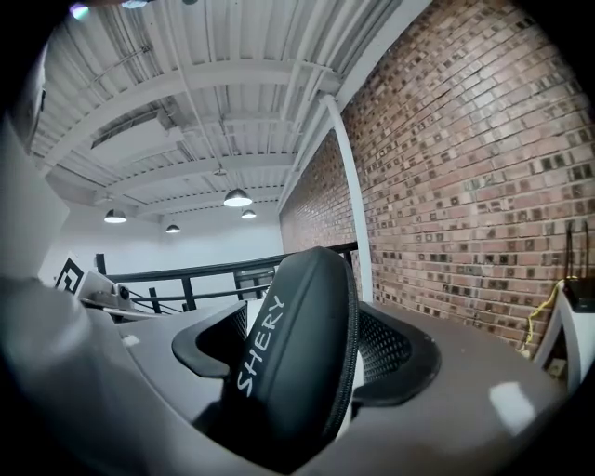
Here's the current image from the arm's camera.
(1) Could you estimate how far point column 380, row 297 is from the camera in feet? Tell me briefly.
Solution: Roughly 3.7 feet from the viewpoint.
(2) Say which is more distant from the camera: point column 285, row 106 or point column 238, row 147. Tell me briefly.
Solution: I think point column 238, row 147.
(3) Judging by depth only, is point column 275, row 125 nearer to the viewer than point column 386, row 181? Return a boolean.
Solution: false
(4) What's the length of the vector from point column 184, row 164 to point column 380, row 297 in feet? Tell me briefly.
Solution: Around 13.1 feet.
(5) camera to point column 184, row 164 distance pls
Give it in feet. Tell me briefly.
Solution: Estimated at 7.6 feet.
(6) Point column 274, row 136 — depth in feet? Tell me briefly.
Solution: Point column 274, row 136 sits about 7.3 feet away.
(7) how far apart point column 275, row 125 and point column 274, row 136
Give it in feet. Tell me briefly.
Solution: Roughly 0.9 feet.
